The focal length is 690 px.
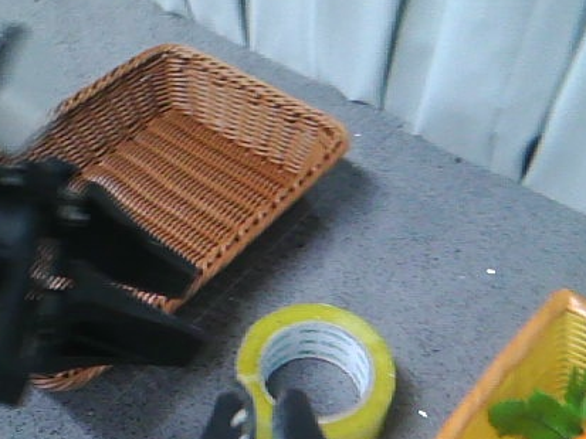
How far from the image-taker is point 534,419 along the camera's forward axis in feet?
1.509

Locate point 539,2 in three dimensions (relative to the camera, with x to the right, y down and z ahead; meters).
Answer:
(0.185, -0.164, 0.548)

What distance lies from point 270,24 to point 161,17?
0.537 ft

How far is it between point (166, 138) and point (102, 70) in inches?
5.79

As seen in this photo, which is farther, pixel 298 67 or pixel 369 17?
pixel 298 67

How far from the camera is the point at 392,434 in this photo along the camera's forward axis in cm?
49.4

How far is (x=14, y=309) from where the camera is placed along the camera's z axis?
10.12 inches

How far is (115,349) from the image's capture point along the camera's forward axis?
11.97 inches

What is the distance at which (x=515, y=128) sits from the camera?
0.634m

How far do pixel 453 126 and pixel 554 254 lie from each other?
0.152 metres

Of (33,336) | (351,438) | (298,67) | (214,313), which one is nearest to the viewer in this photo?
(33,336)

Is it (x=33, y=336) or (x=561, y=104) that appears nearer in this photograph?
(x=33, y=336)

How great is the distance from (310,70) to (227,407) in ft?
2.244

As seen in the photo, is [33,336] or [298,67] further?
[298,67]

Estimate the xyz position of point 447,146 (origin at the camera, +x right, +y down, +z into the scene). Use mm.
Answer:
(151, -71, 696)

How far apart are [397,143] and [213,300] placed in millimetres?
260

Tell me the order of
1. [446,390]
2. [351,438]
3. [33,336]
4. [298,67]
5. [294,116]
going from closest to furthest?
[33,336]
[351,438]
[446,390]
[294,116]
[298,67]

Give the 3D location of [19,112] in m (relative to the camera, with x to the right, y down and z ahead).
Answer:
(-0.108, -0.042, 0.273)

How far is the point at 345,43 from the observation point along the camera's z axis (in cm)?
70.5

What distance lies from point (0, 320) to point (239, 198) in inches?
15.18

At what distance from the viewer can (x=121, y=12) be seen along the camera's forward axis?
2.775ft

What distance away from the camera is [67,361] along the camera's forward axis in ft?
0.963

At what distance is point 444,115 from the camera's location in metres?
0.671
